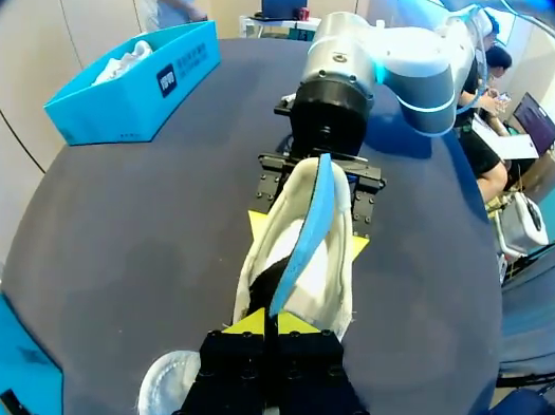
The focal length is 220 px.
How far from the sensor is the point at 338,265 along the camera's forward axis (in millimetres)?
138

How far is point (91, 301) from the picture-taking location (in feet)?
0.636

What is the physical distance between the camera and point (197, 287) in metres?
0.219

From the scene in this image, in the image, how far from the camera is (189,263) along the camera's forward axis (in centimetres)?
23.3

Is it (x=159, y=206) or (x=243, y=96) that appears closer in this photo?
(x=159, y=206)

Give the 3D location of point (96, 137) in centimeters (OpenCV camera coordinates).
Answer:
(-37.3, -15.5, 33.6)

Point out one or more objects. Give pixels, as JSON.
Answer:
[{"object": "blue insole", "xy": [308, 229]}]

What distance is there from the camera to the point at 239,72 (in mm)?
487

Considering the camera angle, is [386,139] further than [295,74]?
No

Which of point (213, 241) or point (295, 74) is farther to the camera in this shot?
point (295, 74)

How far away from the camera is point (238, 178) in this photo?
0.297 m

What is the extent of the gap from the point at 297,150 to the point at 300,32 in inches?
61.53

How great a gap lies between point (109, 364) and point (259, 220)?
254 mm

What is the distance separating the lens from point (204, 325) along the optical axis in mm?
197

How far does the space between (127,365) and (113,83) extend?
381 mm

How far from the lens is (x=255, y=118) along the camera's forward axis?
37.2 centimetres

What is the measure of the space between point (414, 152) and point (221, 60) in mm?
563

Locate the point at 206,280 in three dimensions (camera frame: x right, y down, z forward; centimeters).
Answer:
(-7.6, 7.8, 22.4)
